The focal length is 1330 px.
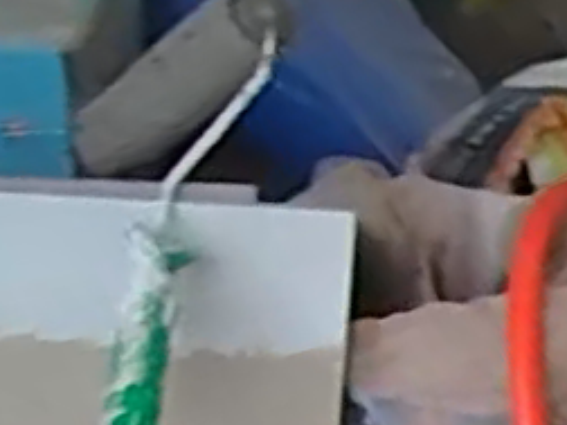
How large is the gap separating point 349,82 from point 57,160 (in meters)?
0.42

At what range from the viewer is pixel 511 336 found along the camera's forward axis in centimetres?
83.2

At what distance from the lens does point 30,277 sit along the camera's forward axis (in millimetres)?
796

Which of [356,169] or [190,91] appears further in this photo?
[356,169]

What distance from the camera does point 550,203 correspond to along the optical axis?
90.6 centimetres

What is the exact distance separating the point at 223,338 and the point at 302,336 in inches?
1.90

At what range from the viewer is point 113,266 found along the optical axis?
79.6cm

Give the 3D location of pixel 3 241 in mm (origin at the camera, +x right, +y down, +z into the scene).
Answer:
(-166, 17, 787)

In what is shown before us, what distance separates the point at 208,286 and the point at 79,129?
0.554ft

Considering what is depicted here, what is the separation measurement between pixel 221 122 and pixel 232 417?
0.19 meters

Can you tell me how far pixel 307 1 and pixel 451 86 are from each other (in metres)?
0.20

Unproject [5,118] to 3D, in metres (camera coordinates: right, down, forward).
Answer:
(-0.225, -0.077, 1.073)

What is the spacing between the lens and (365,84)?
142.7 centimetres

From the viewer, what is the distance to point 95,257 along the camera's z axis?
0.79 metres

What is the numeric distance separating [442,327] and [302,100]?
1.849ft

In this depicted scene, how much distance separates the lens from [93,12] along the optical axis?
3.759ft

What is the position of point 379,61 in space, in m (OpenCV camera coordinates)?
(0.104, -0.164, 1.438)

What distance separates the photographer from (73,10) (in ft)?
3.77

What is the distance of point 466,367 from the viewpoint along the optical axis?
33.69 inches

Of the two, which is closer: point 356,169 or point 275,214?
point 275,214
